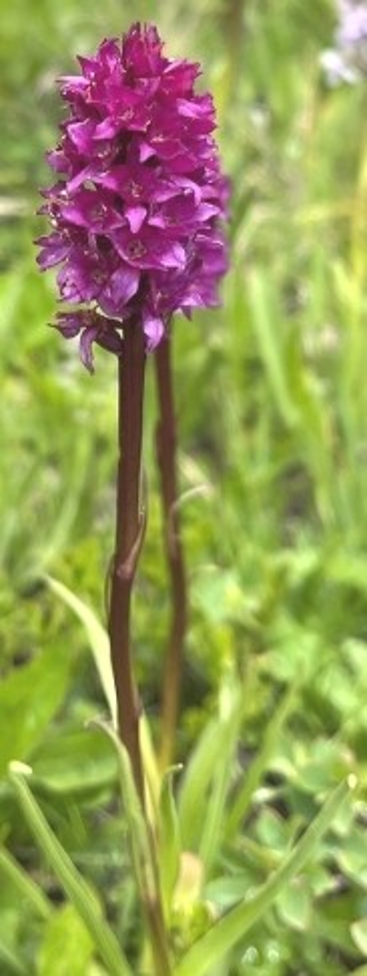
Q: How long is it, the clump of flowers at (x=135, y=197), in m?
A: It's about 0.041 metres long.
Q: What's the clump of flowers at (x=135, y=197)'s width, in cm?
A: Roughly 2.3 centimetres.
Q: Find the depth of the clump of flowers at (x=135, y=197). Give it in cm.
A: 30.4 centimetres or so.
